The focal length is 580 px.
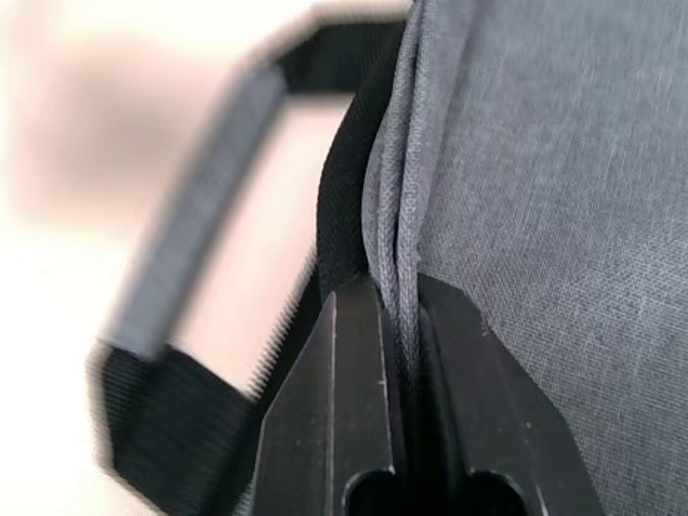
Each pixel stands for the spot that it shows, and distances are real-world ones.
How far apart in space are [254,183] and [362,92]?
0.061 meters

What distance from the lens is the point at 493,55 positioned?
0.385 ft

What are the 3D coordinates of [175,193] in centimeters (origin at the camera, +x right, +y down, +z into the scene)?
(-4.6, -1.7, 15.7)

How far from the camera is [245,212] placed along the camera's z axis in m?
0.155

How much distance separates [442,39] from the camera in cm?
10.6

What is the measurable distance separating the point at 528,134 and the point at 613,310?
3.6 cm

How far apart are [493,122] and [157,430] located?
101 millimetres

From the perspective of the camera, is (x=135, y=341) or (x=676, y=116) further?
(x=135, y=341)

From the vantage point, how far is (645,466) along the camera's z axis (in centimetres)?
8.8

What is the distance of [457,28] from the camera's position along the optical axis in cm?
11.1

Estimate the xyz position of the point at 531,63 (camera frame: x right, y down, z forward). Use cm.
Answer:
(3.8, -3.9, 11.6)

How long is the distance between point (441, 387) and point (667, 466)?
0.147ft

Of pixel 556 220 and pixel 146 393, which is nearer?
pixel 556 220

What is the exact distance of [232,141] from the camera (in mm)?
161

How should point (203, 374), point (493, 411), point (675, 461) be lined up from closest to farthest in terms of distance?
point (493, 411) → point (675, 461) → point (203, 374)

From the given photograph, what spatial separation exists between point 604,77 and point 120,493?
0.142 m

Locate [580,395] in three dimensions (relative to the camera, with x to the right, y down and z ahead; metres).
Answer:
(0.038, 0.022, 0.093)

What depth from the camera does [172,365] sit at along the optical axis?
14.4 centimetres

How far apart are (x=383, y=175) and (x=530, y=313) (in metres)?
0.034

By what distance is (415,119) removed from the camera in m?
0.096

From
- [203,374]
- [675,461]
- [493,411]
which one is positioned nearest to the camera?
[493,411]

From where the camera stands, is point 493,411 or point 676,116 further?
point 676,116

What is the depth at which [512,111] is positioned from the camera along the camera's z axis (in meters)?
0.112
